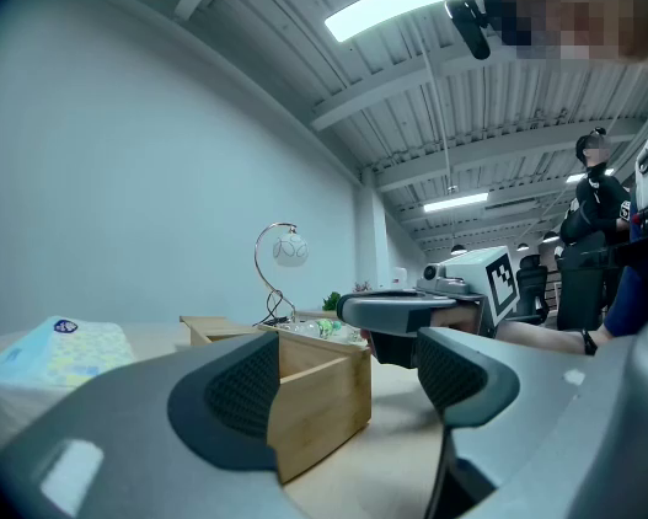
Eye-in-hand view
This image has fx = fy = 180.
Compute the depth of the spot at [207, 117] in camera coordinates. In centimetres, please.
99.9 centimetres
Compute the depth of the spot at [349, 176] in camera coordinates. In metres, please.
2.628 metres
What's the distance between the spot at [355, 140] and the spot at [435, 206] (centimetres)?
230.3 centimetres
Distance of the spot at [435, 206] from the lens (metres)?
3.478 metres
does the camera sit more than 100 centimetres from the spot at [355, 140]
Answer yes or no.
yes
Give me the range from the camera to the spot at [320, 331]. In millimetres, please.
518 millimetres
